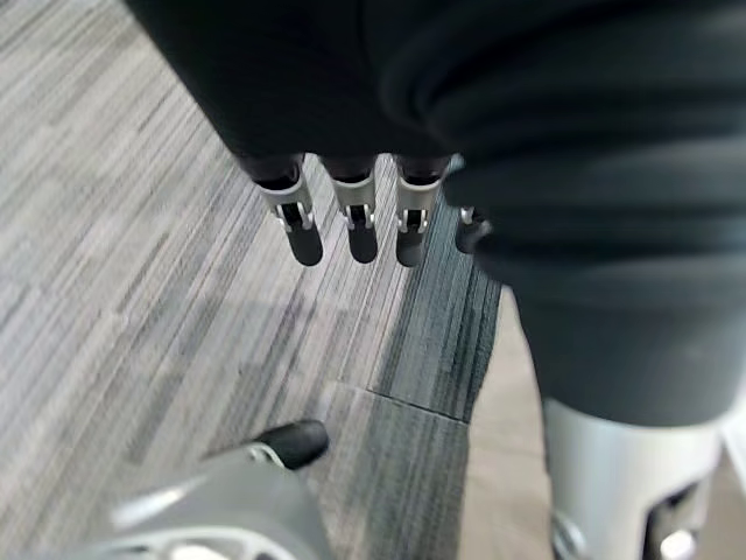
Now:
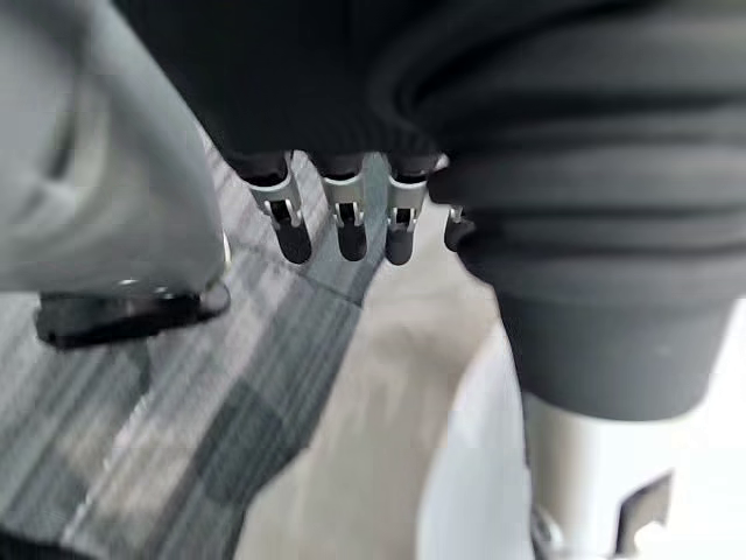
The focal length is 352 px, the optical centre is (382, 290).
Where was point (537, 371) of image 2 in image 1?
on the gripper
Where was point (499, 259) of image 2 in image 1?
on the gripper
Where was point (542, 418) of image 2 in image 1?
on the gripper
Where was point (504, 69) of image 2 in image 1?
on the gripper
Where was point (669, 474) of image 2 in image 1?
on the gripper
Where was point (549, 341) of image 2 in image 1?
on the gripper
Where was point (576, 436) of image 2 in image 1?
on the gripper
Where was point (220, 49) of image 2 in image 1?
on the gripper
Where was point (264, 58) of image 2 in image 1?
on the gripper
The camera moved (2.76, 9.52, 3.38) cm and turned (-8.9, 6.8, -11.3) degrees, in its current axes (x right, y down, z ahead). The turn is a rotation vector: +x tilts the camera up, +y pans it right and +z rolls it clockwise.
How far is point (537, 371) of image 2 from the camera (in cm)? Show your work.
In image 1: it moves with the camera, so can't triangulate
Estimated depth ≈ 6.7 cm
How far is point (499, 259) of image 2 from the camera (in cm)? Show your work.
In image 1: it moves with the camera, so can't triangulate
Estimated depth ≈ 5.9 cm
